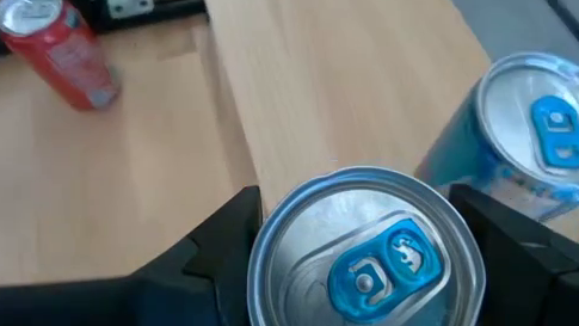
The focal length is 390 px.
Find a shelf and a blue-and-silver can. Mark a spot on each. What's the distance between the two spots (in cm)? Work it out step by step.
Shelf: pixel (308, 65), depth: about 28.6 cm
Blue-and-silver can: pixel (365, 272), depth: about 7.7 cm
Gap across the image: about 8.7 cm
Depth gap = 28.6 - 7.7 = 20.9 cm
Straight-line distance = sqrt(gap across the image^2 + depth gap^2) = sqrt(8.7^2 + 20.9^2) = 22.6 cm
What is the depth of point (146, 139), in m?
0.418
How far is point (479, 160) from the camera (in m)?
0.118
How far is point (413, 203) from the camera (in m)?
0.085
